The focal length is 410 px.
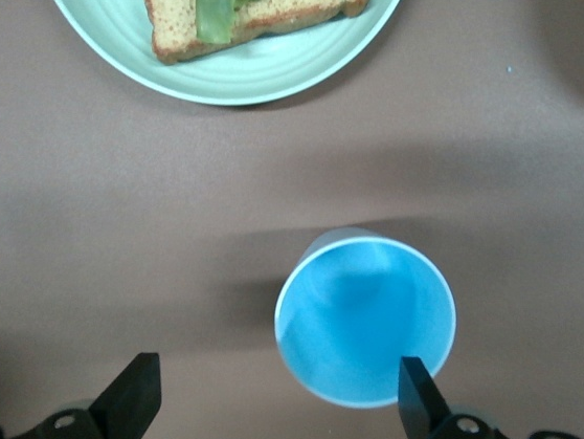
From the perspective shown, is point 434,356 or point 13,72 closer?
point 434,356

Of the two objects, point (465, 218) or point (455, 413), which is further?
point (465, 218)

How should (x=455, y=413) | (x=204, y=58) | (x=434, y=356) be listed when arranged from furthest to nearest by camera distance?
(x=204, y=58) → (x=434, y=356) → (x=455, y=413)

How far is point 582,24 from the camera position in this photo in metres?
0.23

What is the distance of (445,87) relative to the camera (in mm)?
233

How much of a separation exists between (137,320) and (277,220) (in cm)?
11.2

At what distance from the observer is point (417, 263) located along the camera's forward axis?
19.3 centimetres

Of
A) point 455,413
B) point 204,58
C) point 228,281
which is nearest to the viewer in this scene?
point 455,413

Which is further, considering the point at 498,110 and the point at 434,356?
the point at 498,110

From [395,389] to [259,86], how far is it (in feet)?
0.55

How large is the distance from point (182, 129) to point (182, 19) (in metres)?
0.06

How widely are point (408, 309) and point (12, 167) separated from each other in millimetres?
249

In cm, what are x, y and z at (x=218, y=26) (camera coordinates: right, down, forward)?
(-3.6, -9.4, 19.9)

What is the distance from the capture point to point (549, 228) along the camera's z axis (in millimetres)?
243

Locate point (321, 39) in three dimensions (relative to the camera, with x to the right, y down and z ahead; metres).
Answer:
(0.017, -0.099, 0.224)

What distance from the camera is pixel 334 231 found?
0.24 meters

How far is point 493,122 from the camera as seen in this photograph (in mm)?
235

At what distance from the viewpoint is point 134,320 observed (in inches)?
10.33

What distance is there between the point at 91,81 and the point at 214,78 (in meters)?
0.07

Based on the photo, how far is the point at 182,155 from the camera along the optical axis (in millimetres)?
245

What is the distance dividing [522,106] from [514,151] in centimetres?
2.6

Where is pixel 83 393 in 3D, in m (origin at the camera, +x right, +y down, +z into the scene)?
(-0.139, 0.116, 0.272)

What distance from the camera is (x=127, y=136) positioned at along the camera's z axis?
9.63 inches
